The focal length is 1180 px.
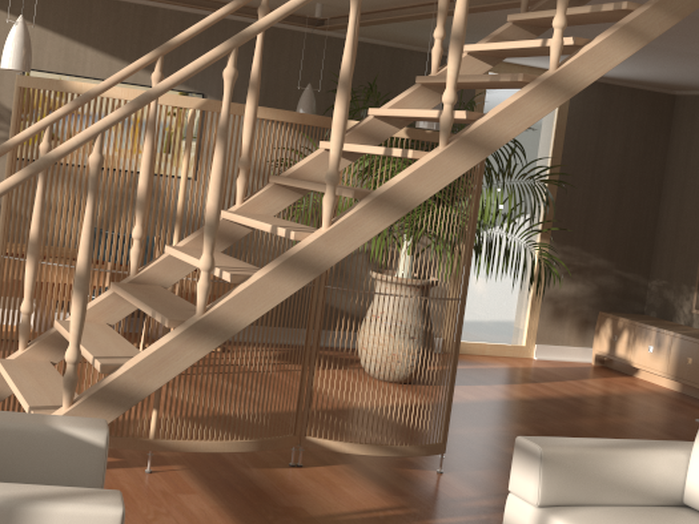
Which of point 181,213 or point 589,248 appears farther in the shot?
point 589,248

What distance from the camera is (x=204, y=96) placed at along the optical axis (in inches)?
337

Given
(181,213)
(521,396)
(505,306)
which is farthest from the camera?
(505,306)

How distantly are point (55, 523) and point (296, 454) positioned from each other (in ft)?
10.2

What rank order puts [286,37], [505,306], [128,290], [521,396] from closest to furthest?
[128,290] → [521,396] → [286,37] → [505,306]

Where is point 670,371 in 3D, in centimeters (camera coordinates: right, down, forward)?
(246, 84, 927)

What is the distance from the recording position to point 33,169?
12.1 feet

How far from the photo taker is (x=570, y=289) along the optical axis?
33.2 ft

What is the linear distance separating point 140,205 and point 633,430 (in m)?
4.03

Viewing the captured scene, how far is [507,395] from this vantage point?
8.17m

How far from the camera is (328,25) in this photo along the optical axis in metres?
8.54

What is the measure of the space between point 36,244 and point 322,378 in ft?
11.5

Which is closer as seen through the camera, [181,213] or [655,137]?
[181,213]

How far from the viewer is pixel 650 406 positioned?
851 centimetres

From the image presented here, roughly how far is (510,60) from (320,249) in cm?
565

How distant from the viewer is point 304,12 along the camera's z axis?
851cm

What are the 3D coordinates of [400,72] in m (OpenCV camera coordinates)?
(0.39, -1.48, 9.19)

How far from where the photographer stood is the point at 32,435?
11.2 ft

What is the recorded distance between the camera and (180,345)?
3.96 metres

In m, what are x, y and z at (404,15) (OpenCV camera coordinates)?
(0.34, -1.56, 7.45)

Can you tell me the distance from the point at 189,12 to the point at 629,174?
13.4 ft

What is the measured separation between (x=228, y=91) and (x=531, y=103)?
118cm
